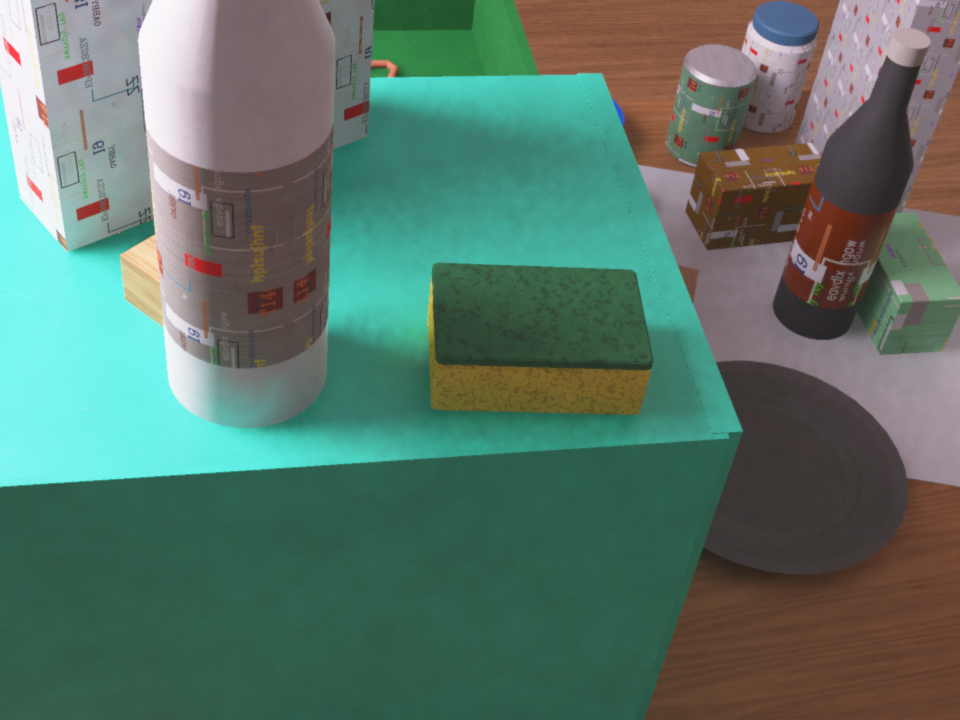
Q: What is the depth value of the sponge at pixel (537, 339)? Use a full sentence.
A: The image puts the sponge at pixel (537, 339) at a depth of 26.0 inches.
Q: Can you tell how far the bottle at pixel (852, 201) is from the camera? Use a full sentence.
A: Along the camera's viewing axis, the bottle at pixel (852, 201) is 46.8 inches out.
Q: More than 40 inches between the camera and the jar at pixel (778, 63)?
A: yep
